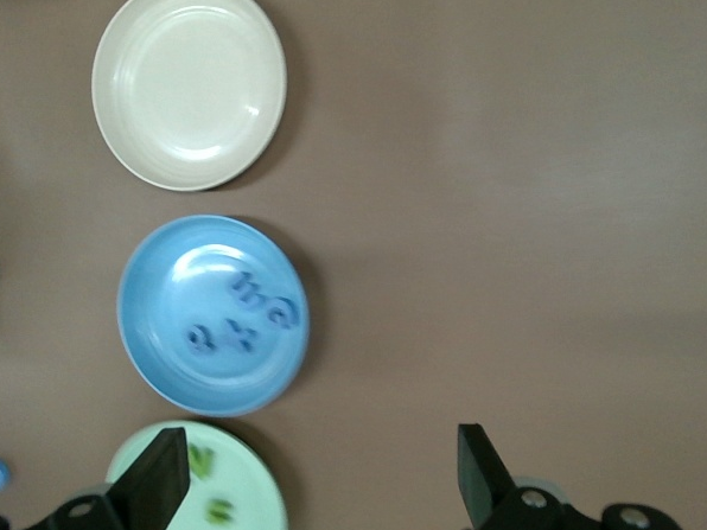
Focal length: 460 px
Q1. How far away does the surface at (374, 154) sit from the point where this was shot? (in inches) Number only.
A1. 16.8

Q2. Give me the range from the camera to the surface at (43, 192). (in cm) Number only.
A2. 49.7

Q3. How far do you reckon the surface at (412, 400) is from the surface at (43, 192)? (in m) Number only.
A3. 0.450

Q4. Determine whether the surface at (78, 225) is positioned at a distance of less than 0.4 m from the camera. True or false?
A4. false

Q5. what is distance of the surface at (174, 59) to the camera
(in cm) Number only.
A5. 45.1

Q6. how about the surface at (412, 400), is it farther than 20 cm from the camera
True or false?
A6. true

